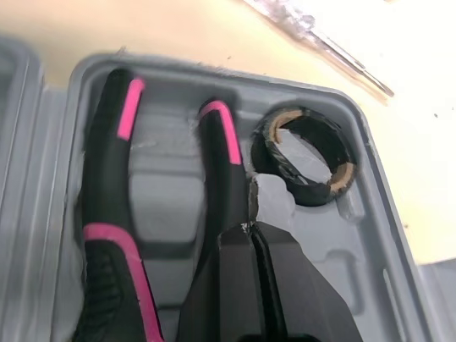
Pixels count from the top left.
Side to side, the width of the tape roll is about 4 cm.
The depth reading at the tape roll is 14 cm.
